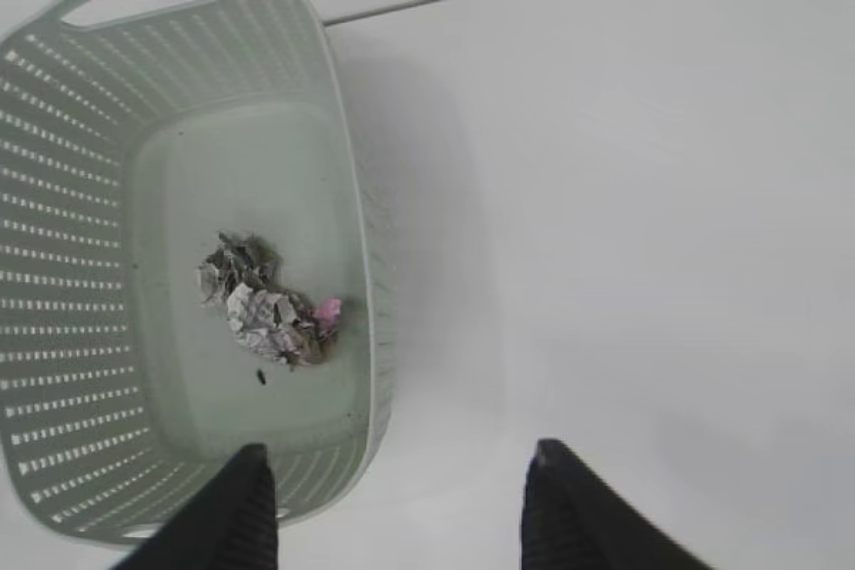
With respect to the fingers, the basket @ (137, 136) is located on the left.
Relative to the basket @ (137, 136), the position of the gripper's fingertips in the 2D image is lower.
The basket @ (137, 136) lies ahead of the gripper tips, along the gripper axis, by 27.1 cm.
